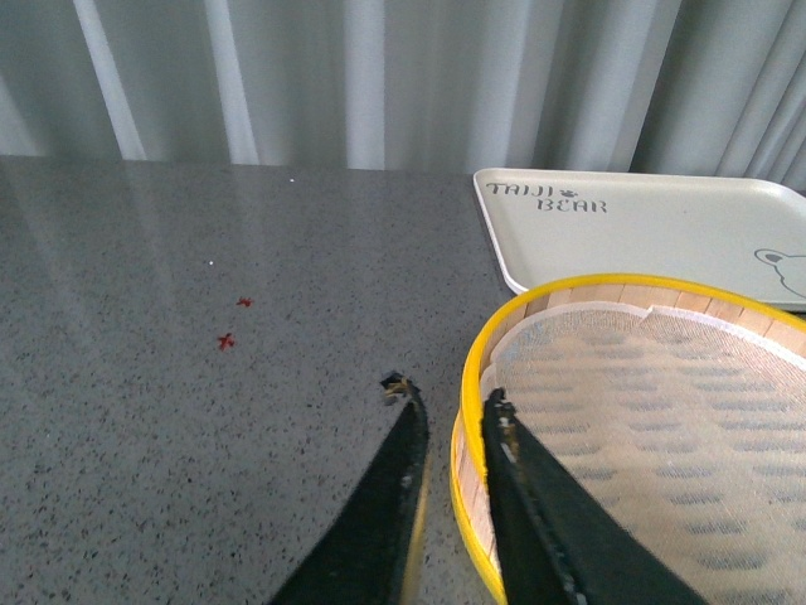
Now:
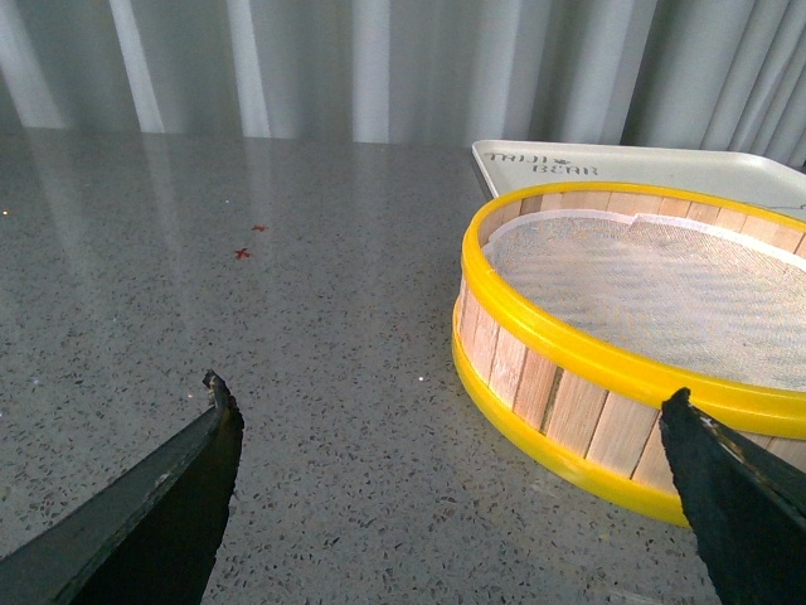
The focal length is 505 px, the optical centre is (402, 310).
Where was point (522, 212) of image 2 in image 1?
[527, 313]
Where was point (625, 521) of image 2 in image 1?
out of view
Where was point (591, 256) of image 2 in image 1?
[601, 360]
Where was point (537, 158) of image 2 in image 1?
[542, 189]
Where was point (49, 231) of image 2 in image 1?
[20, 310]
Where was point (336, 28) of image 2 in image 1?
[326, 49]
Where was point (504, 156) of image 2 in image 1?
[507, 188]
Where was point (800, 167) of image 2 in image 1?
out of view
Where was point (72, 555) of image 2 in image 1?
on the gripper
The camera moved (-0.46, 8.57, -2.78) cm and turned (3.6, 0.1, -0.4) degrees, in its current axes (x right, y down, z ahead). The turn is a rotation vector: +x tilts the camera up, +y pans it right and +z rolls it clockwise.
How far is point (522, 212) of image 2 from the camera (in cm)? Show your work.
Same point in image 1: (527, 313)
Lens distortion: small
Corrected for the turn = (527, 313) rotated by (-3.6, -0.1, 0.4) degrees = (526, 346)
Disparity in y = 346 − 212 = 134 px
Pixels from centre = 346 − 310 = 36 px
Depth = (focal length × move down − pixels from centre × move ahead) / disparity = (505 × 8.57 − 36 × (-2.78)) / 134 = (4327.85 − (-100.08)) / 134 = 4427.93 / 134 = 33.0 cm
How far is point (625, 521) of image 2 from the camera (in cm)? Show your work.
Same point in image 1: out of view, so can't triangulate
Depth by eye ≈ 19.6 cm
